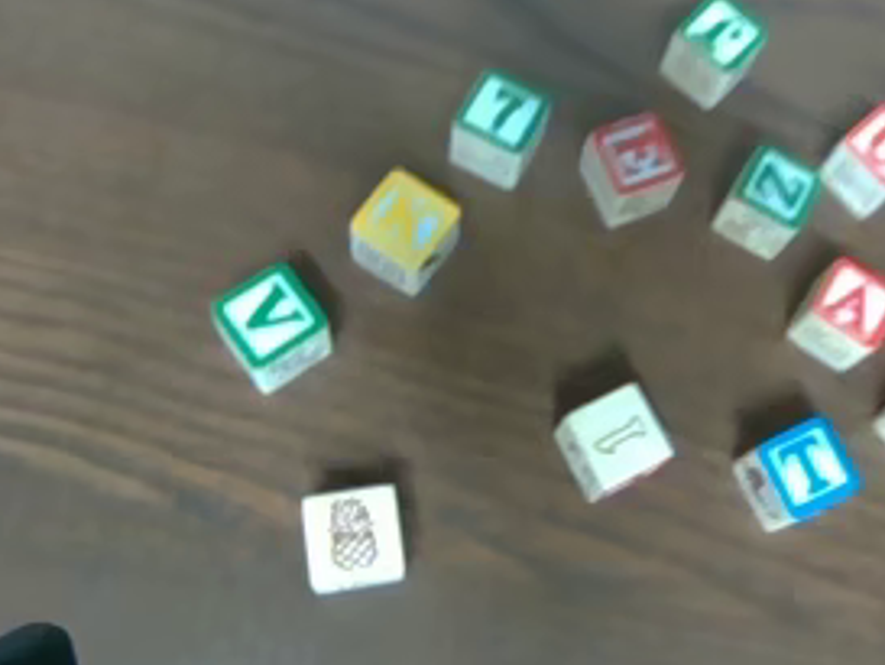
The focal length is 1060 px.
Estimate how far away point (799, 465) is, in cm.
38.5
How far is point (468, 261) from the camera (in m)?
0.421
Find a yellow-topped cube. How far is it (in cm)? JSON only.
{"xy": [403, 228], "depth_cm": 38.8}
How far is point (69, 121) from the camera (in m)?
0.411
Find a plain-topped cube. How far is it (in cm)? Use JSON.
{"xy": [611, 439], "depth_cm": 37.5}
